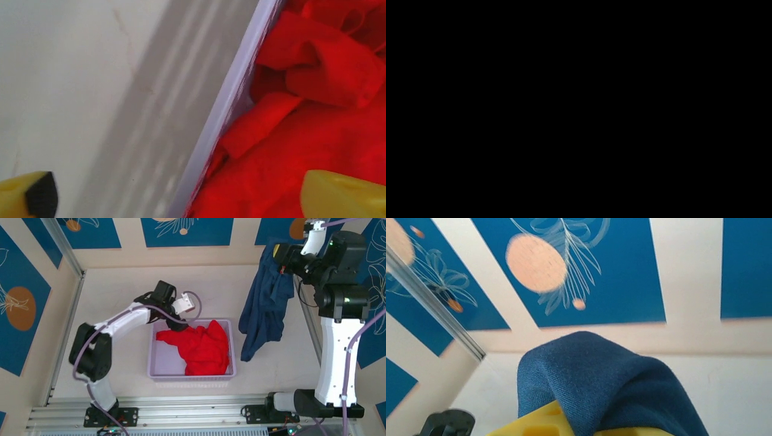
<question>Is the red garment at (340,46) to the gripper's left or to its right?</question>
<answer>right</answer>
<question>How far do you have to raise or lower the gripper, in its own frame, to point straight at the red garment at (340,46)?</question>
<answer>2.8 centimeters up</answer>
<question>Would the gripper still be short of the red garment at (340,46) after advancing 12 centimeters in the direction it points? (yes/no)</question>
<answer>no</answer>
